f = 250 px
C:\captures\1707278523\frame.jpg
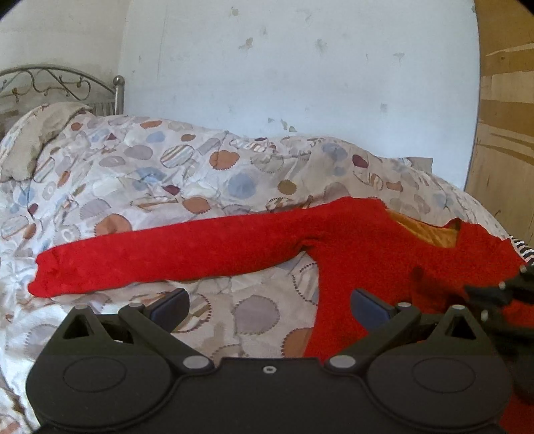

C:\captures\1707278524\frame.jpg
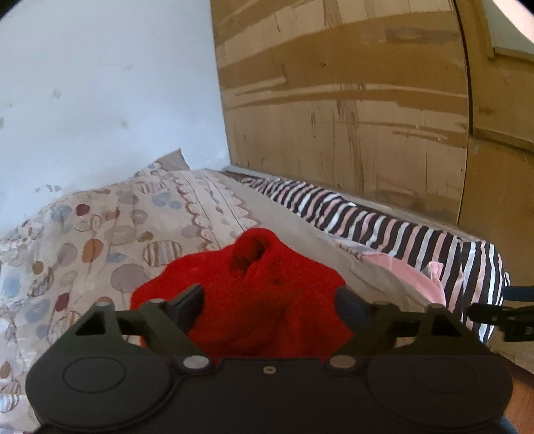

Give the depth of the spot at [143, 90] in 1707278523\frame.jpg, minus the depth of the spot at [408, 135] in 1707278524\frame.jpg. 71.7 centimetres
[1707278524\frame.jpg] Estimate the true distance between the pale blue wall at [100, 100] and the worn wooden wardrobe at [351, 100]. Roughly 124.6 centimetres
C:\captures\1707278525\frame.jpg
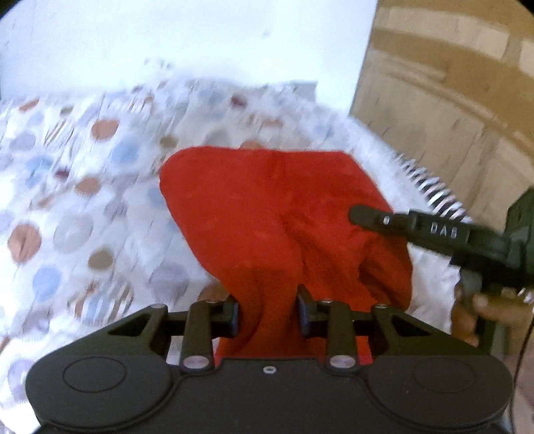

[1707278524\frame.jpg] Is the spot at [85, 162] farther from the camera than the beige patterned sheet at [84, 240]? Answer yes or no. Yes
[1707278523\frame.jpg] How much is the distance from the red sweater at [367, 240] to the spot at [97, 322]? Roughly 31.6 centimetres
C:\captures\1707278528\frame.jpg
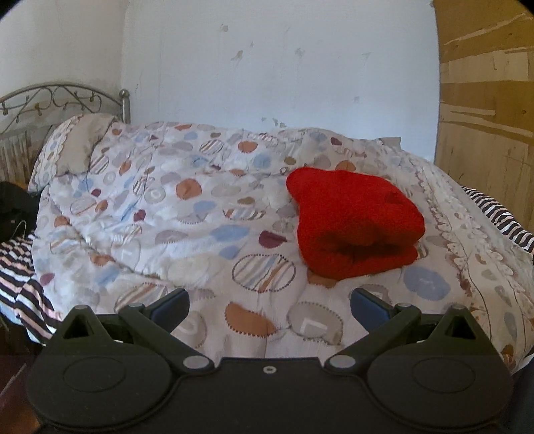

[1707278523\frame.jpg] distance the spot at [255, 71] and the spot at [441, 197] Roughly 116.0 centimetres
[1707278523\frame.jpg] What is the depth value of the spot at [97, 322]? Roughly 7.0 centimetres
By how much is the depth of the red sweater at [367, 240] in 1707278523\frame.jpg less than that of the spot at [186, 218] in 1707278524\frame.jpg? 23.0 centimetres
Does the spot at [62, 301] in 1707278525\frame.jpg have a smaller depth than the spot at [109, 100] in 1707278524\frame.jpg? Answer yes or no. Yes
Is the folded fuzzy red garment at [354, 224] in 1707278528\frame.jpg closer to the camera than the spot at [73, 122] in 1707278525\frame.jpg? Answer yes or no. Yes
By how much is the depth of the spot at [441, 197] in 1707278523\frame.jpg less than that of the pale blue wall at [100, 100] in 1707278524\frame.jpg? 49.4 centimetres
